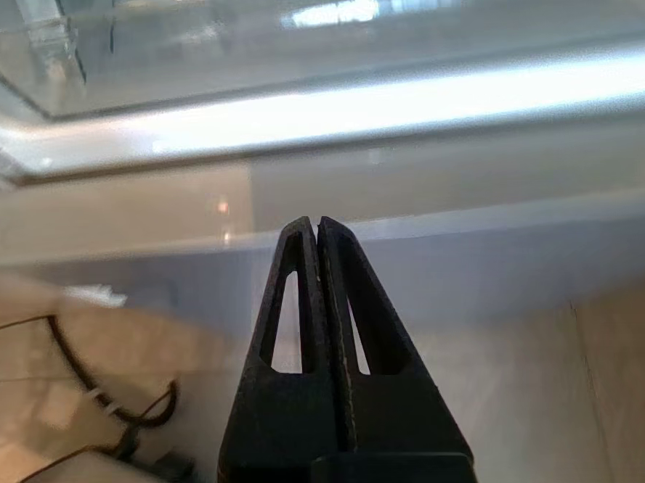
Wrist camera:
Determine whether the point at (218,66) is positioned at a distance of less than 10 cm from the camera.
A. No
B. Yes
A.
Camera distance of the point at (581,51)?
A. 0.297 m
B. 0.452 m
A.
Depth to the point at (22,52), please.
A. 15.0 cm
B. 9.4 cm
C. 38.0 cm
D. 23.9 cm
D.
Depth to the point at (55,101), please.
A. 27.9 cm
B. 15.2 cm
A.
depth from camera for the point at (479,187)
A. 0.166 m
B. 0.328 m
B.
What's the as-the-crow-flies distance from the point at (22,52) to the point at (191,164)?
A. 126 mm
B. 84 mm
A.
